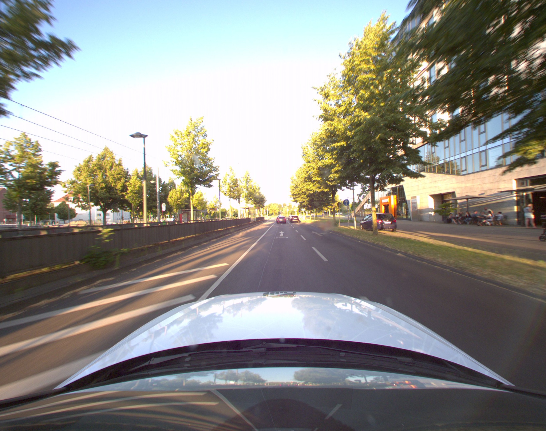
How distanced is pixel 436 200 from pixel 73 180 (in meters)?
51.4

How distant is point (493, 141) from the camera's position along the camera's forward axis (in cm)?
572

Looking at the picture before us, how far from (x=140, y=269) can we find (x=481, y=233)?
741 inches

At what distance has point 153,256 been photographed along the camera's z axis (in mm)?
7381

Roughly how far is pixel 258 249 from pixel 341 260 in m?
3.87

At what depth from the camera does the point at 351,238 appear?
13.2 meters

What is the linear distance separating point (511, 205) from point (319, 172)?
52.2 ft

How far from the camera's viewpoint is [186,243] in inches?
430

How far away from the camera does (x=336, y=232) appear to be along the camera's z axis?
1679cm

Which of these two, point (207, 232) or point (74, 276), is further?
point (207, 232)

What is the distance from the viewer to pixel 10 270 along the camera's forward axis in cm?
397

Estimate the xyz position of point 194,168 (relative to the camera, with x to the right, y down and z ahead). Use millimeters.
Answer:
(-5313, -2941, 13125)

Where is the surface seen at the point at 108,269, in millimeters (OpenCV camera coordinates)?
(-4661, 1509, 5653)

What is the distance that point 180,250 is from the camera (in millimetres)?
9071

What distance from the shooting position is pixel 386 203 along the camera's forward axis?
36.0 m

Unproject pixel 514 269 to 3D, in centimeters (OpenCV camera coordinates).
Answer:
(565, 129, 485)

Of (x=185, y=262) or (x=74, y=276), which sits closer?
(x=74, y=276)

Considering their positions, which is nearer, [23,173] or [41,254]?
[41,254]

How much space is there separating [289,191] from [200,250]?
1282 inches

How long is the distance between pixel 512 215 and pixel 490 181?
3.39m

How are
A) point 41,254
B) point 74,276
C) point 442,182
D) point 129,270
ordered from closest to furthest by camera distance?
1. point 41,254
2. point 74,276
3. point 129,270
4. point 442,182

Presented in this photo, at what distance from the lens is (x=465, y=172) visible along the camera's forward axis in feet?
71.2

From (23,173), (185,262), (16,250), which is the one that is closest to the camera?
(16,250)
